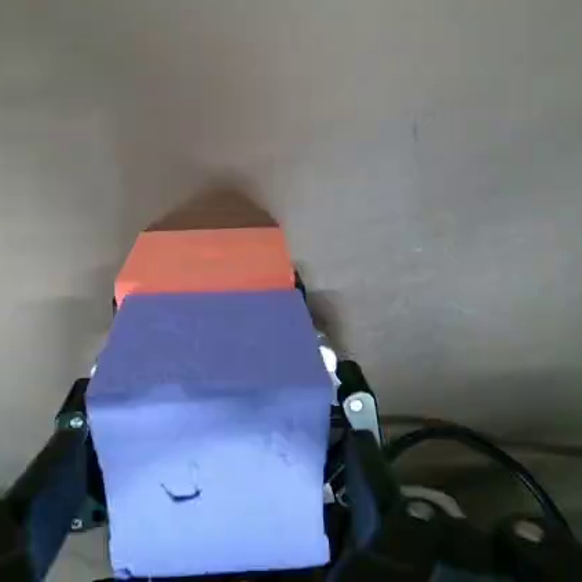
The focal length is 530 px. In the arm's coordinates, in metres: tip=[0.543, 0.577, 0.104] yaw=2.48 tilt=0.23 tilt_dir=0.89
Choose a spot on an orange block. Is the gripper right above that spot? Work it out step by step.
Orange block: pixel (196, 259)
Where the gripper would land: (218, 440)
Error right in the image ≈ -0.011 m
Error up in the image ≈ 0.034 m
Image right, in the arm's axes = (cos(yaw), sin(yaw)) = (cos(2.48), sin(2.48)) = (-0.789, 0.614)
Image up, in the arm's axes = (-sin(yaw), cos(yaw)) = (-0.614, -0.789)
Move = error right × image right + error up × image up = -0.011 × (-0.789, 0.614) + 0.034 × (-0.614, -0.789) = (-0.012, -0.034) m
New position = tip + move = (0.543, 0.577) + (-0.012, -0.034) = (0.531, 0.543) m
Distance to move = √((-0.012)² + (-0.034)²) = 0.036 m
Lined up (within 0.02 m)? 0.036 ≥ 0.02, so no
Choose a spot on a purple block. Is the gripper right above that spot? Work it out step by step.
Purple block: pixel (208, 392)
Where the gripper would land: (218, 440)
Error right in the image ≈ 0.000 m
Error up in the image ≈ 0.033 m
Image right, in the arm's axes = (cos(yaw), sin(yaw)) = (cos(2.48), sin(2.48)) = (-0.789, 0.614)
Image up, in the arm's axes = (-sin(yaw), cos(yaw)) = (-0.614, -0.789)
Move = error right × image right + error up × image up = 0.000 × (-0.789, 0.614) + 0.033 × (-0.614, -0.789) = (-0.020, -0.026) m
New position = tip + move = (0.543, 0.577) + (-0.020, -0.026) = (0.523, 0.551) m
Distance to move = √((-0.020)² + (-0.026)²) = 0.033 m
Lined up (within 0.02 m)? 0.033 ≥ 0.02, so no
